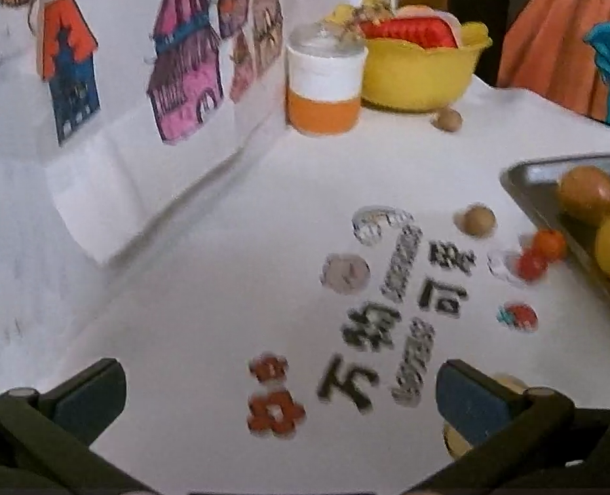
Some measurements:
<question>Say the depth of the orange-and-white jar at <326, 87>. I need it in cm. Leave out the unit.</question>
<answer>46.7</answer>
<question>What's the range from the camera to the round brown nut at <477, 221>, in cm? Leave out the unit.</question>
<answer>36.9</answer>
<question>What is the distance between the camera and the spot at pixel <56, 167>, in cm? Leave out the unit.</question>
<answer>23.8</answer>
<question>how far past the white table at <189, 327> is the yellow bowl at <421, 74>, depth-wise
I need it in cm. Leave out the unit.</question>
<answer>20.9</answer>
<question>In this picture, how far from the camera is the small red fruit at <531, 264>, in cm? Leave out the unit.</question>
<answer>33.2</answer>
